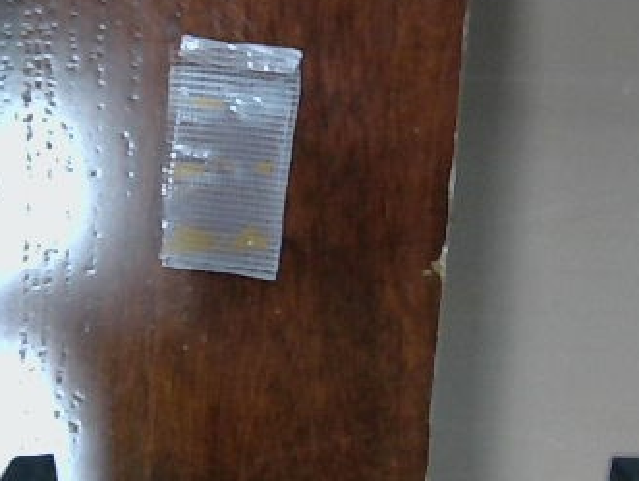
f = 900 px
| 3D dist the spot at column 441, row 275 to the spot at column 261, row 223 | 4.8 cm |
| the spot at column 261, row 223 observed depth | 23.0 cm |
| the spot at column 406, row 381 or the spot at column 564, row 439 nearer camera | the spot at column 406, row 381 |
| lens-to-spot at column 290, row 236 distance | 23.2 cm |
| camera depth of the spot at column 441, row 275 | 23.6 cm |
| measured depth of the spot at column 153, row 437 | 24.2 cm |
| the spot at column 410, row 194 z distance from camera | 23.1 cm |
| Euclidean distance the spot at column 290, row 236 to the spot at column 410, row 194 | 3.2 cm |
